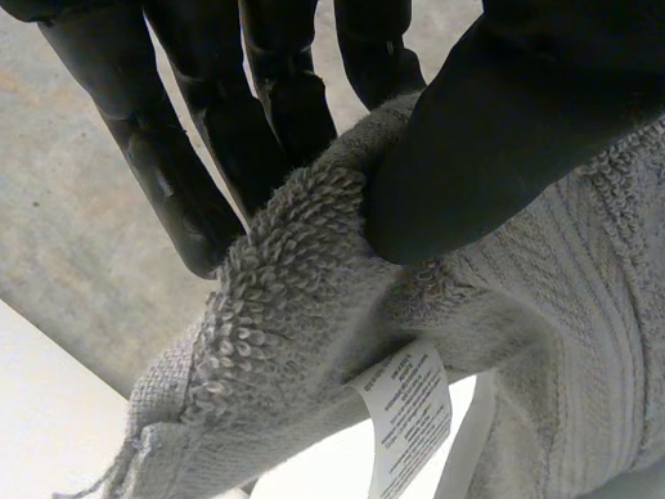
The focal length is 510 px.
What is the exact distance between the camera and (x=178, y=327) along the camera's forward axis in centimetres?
69.7

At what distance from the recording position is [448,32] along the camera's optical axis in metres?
0.701

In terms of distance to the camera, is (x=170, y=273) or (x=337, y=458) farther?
(x=170, y=273)

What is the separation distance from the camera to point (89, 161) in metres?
0.669

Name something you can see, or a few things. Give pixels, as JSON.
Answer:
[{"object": "white care label", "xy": [404, 423]}, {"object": "towel", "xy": [543, 332]}]

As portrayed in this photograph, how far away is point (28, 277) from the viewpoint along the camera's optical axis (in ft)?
2.209

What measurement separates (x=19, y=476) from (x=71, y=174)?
373 millimetres

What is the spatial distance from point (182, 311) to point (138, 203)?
6.11 inches

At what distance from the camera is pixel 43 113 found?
2.167 ft

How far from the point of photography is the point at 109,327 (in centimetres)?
68.8

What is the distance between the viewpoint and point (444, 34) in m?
0.700

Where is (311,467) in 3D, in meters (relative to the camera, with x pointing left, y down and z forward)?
(0.025, 0.265, 0.602)

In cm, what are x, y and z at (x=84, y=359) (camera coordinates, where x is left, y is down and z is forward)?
(33.5, 14.9, 68.6)

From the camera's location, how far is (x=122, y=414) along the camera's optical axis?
650 millimetres

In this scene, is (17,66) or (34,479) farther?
(17,66)

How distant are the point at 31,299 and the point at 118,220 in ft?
0.510

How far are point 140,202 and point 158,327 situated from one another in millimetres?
170
